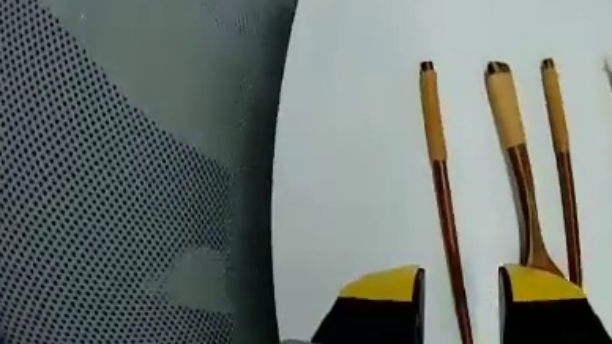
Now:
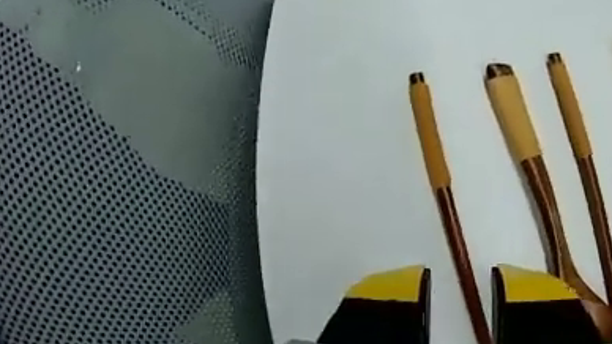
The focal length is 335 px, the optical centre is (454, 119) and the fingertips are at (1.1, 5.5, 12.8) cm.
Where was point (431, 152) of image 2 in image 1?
[432, 131]
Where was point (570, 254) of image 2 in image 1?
[540, 234]
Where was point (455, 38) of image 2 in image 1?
[462, 34]
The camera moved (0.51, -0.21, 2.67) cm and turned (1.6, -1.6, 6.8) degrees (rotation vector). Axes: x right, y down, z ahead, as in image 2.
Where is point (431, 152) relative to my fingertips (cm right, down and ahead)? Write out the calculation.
Match in image 1: (432, 131)
Lens distortion: small
With the camera's turn undone = (432, 131) rotated by (-1.6, 1.6, -6.8) degrees = (443, 142)
Shift in x = 443 − 431 = 12 px
Pixels from centre = 443 − 454 = -11 px
Depth = (focal length × move right − pixels from centre × move ahead) ÷ shift = (335 × 0.51 − (-11) × 2.67) ÷ 12 = (170.85 − (-29.37)) ÷ 12 = 200.22 ÷ 12 = 16.7 cm
Right of the camera = (x − centre x) × depth ÷ focal length = (431 − 454) × 16.7 ÷ 335 = -1.1 cm
Down from the camera = (y − centre y) × depth ÷ focal length = (152 − 119) × 16.7 ÷ 335 = 1.6 cm
From the fingertips = (right, down, depth) − fingertips = (-1.1, 1.6, 16.7) − (1.1, 5.5, 12.8) = (-2.2, -3.9, 3.9) cm
Is that point where the fingertips would close? no
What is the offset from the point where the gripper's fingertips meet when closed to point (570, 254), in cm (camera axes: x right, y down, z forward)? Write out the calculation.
Match in image 1: (540, 234)
Lens distortion: too large to triangulate
Depth ≈ 14.1 cm
Right of the camera ≈ 5.4 cm
Down from the camera ≈ 6.4 cm
From the fingertips = (right, down, depth) − fingertips = (5.4, 6.4, 14.1) − (1.1, 5.5, 12.8) = (4.3, 0.9, 1.3) cm
Is that point where the fingertips would close? maybe
